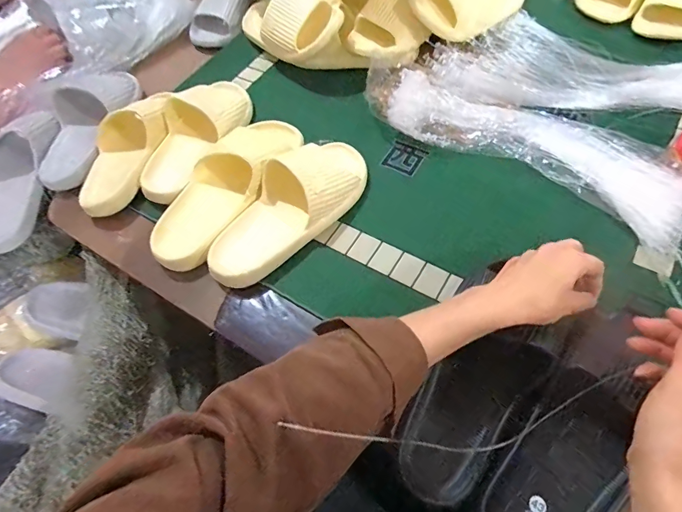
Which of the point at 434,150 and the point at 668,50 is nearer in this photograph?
the point at 434,150

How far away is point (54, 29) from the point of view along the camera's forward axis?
80.8cm

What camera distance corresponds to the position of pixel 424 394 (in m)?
0.381

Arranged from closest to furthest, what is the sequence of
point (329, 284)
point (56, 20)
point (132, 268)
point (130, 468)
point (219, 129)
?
point (130, 468) < point (329, 284) < point (132, 268) < point (219, 129) < point (56, 20)

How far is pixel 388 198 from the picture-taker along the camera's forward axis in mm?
544

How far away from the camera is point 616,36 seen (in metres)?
0.668

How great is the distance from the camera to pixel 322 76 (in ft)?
2.427

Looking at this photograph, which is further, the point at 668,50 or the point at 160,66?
the point at 160,66

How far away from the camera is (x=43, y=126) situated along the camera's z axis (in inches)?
27.25

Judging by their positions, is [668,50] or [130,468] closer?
[130,468]

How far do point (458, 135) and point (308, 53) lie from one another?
286mm

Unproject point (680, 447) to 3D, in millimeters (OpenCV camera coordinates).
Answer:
(222, 125, 253)

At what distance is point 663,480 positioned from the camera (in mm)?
252

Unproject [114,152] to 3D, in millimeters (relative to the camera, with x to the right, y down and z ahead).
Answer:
(-353, -162, 644)

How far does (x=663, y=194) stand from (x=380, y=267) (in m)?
0.339

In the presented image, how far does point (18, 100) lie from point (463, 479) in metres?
0.901

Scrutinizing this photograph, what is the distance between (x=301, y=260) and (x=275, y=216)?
2.63 inches

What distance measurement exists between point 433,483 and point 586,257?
0.248 meters

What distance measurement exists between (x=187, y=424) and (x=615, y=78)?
2.348ft

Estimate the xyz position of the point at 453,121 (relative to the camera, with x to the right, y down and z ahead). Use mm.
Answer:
(160, -191, 566)

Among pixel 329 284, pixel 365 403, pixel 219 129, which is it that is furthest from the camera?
pixel 219 129

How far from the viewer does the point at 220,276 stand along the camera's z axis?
0.494 meters

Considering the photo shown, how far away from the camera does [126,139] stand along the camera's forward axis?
0.655 metres
